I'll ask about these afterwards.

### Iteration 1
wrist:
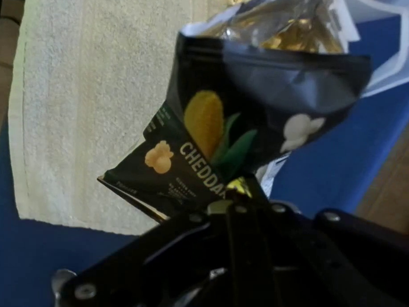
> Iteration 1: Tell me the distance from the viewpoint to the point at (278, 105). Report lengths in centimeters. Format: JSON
{"answer_cm": 12.9}

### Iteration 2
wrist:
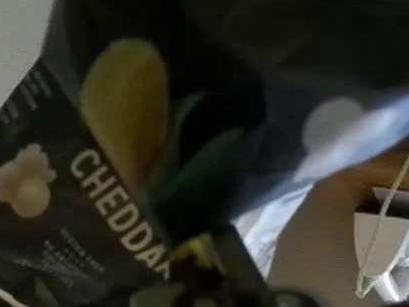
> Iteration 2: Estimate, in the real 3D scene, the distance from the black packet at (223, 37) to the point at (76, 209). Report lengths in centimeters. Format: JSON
{"answer_cm": 5.0}
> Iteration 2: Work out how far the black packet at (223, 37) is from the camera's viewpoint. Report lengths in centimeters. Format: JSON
{"answer_cm": 13.2}
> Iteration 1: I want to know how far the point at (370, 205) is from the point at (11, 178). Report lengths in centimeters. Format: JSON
{"answer_cm": 118.0}
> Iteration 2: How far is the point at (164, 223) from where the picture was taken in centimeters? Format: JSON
{"answer_cm": 14.6}
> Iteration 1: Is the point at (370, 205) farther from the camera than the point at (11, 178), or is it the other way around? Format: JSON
{"answer": "point at (370, 205)"}
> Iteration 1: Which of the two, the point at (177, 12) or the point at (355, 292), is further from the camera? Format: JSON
{"answer": "point at (177, 12)"}
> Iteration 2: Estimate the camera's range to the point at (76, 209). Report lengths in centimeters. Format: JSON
{"answer_cm": 15.5}
